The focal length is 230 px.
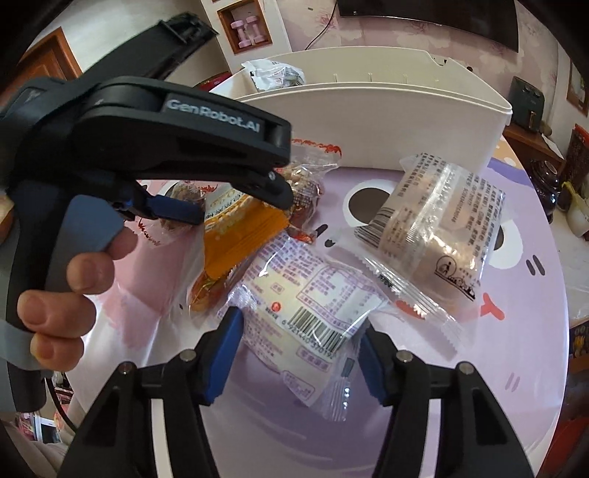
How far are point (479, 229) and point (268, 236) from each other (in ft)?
0.39

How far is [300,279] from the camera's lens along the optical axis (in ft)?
0.41

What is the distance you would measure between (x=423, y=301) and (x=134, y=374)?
0.458ft

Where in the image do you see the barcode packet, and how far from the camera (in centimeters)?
(313, 305), 11.6 centimeters

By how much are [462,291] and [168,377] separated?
0.14m

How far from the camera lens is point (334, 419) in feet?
0.34

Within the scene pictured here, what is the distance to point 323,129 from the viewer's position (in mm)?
163

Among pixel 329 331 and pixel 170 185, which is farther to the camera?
pixel 170 185

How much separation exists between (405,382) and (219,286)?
0.12 m

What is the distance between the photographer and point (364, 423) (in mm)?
97

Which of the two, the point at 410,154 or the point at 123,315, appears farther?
the point at 123,315

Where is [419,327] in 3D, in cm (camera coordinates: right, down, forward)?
(7.5, 4.5, 11.7)

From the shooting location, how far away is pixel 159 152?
6.8 cm

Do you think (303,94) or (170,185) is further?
(170,185)

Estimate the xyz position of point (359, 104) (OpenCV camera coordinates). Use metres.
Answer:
(0.047, -0.108, 0.132)

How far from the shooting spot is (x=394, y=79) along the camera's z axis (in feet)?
0.85

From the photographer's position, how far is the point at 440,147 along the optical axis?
0.14m

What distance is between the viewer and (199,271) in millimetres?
180
